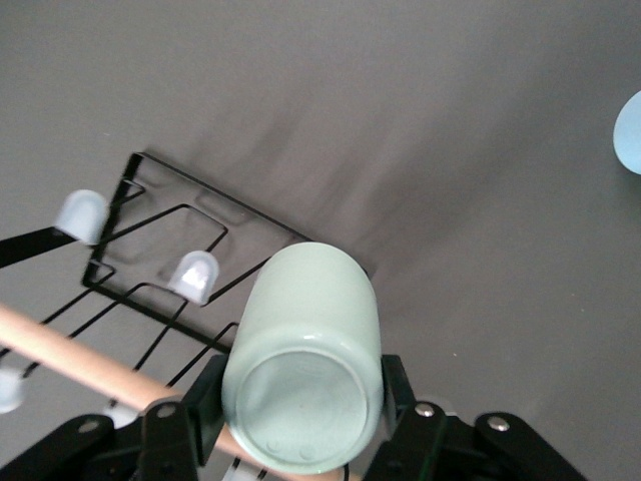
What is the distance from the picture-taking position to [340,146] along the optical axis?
329 millimetres

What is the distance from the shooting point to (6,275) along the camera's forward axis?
0.35 metres

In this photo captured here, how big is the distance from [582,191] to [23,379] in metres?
0.43

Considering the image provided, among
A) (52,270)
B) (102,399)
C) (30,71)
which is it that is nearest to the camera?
(30,71)

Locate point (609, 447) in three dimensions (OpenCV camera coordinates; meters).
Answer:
(0.294, 0.211, 0.395)

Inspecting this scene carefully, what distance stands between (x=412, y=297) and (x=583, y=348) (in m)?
0.18

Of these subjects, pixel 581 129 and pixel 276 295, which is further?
pixel 581 129

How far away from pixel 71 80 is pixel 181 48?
0.10 m

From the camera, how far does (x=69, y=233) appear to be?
188mm

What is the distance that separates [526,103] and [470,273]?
15.3 cm

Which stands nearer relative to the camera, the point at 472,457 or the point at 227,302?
the point at 472,457

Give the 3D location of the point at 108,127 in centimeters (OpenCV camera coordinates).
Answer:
(-18.0, -9.6, 32.3)

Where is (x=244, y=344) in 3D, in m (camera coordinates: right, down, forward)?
(-0.026, 0.034, 0.130)

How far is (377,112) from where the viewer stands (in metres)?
0.32

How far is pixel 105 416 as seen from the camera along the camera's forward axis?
110 mm

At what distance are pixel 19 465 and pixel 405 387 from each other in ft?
0.35

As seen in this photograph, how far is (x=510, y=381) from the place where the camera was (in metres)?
0.38

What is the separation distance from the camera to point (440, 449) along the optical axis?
0.327 feet

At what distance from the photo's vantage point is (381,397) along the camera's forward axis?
0.13m

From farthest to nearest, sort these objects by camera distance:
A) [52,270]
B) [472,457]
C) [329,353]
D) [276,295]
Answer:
[52,270], [276,295], [329,353], [472,457]

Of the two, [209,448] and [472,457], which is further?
[209,448]

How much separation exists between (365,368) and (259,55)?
27.6 cm

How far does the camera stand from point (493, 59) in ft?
1.04
